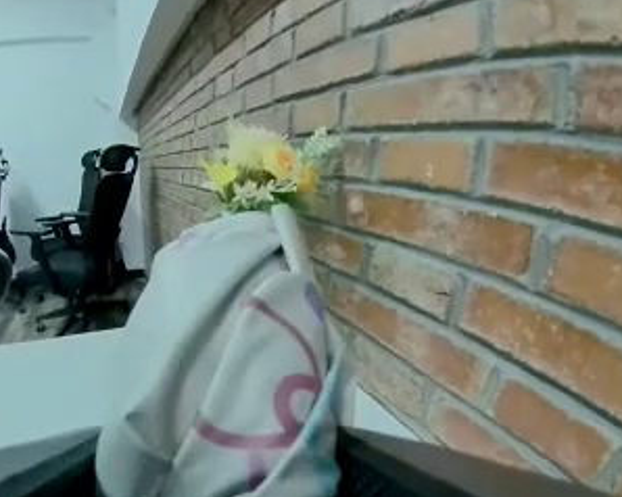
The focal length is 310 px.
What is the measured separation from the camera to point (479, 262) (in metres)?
0.266

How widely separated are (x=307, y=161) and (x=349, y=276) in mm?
149

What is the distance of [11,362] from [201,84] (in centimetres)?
81.0

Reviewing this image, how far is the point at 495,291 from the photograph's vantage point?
254 mm

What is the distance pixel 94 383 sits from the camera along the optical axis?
1.027 feet

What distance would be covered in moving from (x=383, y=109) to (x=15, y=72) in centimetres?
275.0

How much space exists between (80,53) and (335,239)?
2665mm

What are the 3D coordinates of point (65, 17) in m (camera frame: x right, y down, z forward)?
(-1.728, -1.824, 1.630)

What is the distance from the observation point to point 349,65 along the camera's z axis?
14.11 inches

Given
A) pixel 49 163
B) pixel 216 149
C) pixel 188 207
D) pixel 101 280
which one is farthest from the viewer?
pixel 49 163

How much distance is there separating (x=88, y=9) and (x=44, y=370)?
2.794 meters

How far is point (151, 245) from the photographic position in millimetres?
1899

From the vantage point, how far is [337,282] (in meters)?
0.420

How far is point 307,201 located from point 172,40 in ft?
2.963

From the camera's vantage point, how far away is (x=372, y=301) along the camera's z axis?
0.372 meters

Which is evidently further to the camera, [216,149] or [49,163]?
[49,163]

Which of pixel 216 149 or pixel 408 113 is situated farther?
pixel 216 149

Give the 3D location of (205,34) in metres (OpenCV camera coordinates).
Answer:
(-0.253, -0.579, 0.725)

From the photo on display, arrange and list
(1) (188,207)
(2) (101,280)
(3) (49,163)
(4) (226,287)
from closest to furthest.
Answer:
(4) (226,287) < (1) (188,207) < (2) (101,280) < (3) (49,163)

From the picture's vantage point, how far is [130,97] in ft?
4.912

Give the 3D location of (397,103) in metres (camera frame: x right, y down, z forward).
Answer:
(0.092, -0.146, 0.315)

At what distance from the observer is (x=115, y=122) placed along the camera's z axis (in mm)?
2099

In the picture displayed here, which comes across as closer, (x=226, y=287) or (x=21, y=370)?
(x=226, y=287)
